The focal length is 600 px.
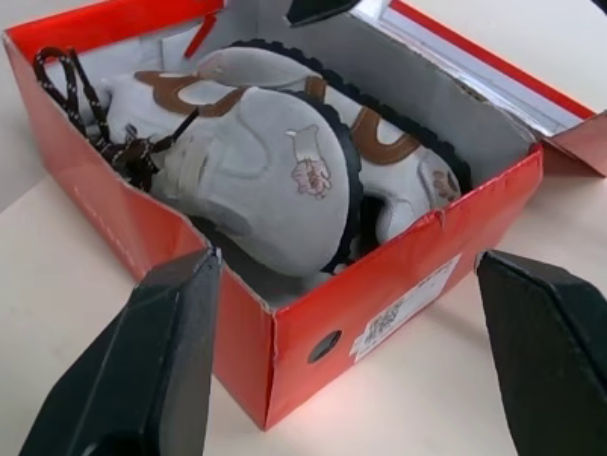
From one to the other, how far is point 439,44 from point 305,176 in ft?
0.786

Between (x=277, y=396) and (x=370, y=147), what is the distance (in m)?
0.117

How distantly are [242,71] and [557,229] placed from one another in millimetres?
188

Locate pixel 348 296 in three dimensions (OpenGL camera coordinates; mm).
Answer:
(15, -23, -199)

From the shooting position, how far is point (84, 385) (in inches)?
2.54

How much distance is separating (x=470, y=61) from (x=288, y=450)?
297 mm

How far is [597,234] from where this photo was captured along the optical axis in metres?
0.325

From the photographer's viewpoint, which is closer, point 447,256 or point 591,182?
point 447,256

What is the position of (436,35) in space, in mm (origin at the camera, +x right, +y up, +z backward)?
(94, 137, -428)

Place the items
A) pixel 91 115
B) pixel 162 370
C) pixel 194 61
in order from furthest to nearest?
pixel 194 61
pixel 91 115
pixel 162 370

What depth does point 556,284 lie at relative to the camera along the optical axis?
3.07 inches

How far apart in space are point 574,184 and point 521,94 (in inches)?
2.89

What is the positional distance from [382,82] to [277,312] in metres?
0.170

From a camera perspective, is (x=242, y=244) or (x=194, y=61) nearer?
(x=242, y=244)

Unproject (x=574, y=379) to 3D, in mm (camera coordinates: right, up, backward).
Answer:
(31, -18, -69)

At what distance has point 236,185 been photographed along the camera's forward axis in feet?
0.774

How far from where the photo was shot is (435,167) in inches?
10.65

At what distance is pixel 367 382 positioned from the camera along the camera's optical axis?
0.251 metres

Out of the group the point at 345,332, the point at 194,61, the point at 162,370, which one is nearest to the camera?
the point at 162,370

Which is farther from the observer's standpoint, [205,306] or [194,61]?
[194,61]

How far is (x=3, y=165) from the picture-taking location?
1.047 feet

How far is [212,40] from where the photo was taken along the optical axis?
349 millimetres

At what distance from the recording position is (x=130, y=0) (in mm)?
307
